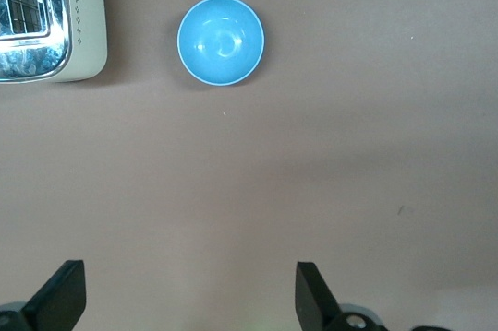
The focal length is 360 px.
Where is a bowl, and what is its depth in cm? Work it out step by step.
Pixel: (221, 39)
Endpoints: (177, 41), (263, 41)
Apparent size = 263 − 177 = 86 px
Physical size ≈ 13.8 cm
Depth = focal length × physical size ÷ apparent size = 360 × 13.8 ÷ 86 = 57.8 cm
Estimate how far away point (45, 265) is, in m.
0.682
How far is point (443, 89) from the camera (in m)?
0.613
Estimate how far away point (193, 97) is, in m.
0.626
